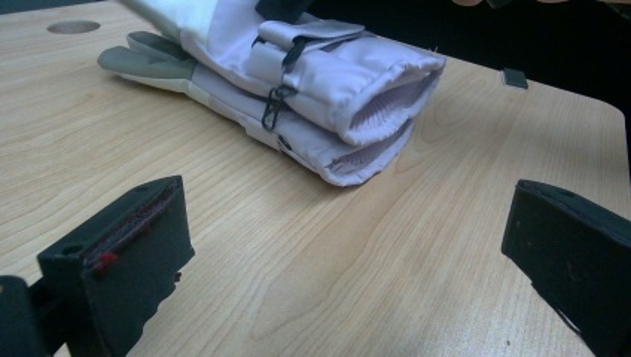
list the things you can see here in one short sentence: there's a pair of pale gloves with black straps, a wooden table and two dark gripper jaws.
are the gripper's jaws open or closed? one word open
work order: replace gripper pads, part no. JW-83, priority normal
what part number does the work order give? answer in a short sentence the part number is JW-83.
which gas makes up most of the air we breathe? nitrogen
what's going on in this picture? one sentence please a robot gripper's two dark jaws are open over a light wood-grain table, with a pair of pale padded gloves lying further back.
Based on this photo, what's the distance between the glove at [311, 82] and the surface at [310, 304]? Round it. around 0.10 m
